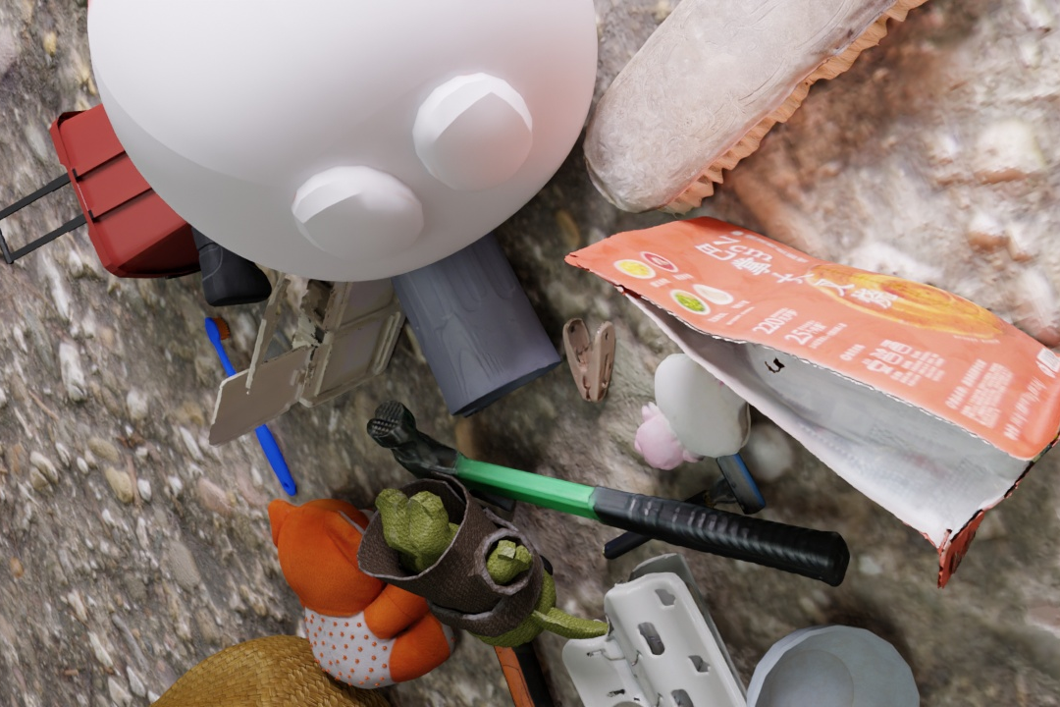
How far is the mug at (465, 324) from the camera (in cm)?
63.6
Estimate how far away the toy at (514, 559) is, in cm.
61.5
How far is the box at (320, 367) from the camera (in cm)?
63.2
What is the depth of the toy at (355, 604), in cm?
76.4
